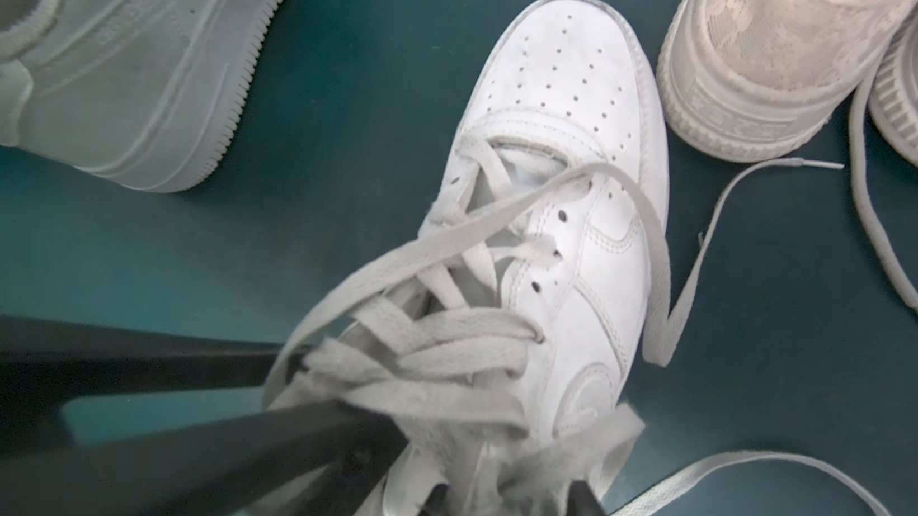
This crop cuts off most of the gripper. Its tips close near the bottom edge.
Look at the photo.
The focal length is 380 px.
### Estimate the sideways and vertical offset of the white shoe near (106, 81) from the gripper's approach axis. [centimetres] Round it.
left 18cm and up 9cm

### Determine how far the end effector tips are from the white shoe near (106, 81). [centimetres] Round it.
23cm

